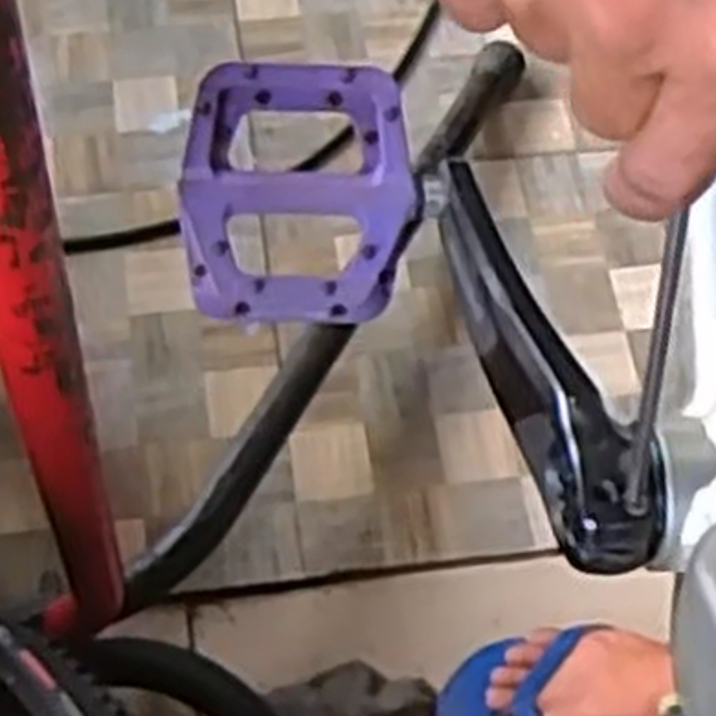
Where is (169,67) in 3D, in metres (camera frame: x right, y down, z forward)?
(-0.199, -0.308, 1.395)

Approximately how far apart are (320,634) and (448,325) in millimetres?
309

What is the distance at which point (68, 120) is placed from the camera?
134.6 centimetres

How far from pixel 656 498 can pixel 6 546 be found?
85.1 centimetres

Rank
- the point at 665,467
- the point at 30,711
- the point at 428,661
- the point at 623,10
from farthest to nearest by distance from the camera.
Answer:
the point at 428,661
the point at 30,711
the point at 665,467
the point at 623,10

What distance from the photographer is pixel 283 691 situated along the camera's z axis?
115.0 centimetres

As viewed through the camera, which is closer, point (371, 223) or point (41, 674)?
point (371, 223)

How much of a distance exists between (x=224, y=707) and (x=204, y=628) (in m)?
0.12

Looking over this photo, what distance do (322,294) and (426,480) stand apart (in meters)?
0.68

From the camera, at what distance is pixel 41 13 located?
4.613ft

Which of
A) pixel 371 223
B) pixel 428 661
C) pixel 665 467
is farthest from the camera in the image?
pixel 428 661

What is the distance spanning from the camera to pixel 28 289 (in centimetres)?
52.1

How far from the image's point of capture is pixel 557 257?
1.33 metres

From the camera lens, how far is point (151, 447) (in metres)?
1.20

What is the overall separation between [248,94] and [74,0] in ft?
3.12

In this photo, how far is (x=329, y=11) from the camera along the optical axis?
141.3 centimetres

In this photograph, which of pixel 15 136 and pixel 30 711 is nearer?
pixel 15 136

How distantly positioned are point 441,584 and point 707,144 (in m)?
0.94

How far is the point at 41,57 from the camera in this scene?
138.3 cm

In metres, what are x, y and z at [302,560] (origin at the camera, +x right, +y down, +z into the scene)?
(-0.050, 0.174, 1.199)

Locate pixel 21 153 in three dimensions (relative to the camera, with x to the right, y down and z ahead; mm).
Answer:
(-114, -69, 447)

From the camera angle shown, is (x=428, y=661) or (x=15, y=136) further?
(x=428, y=661)

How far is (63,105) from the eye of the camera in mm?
1357
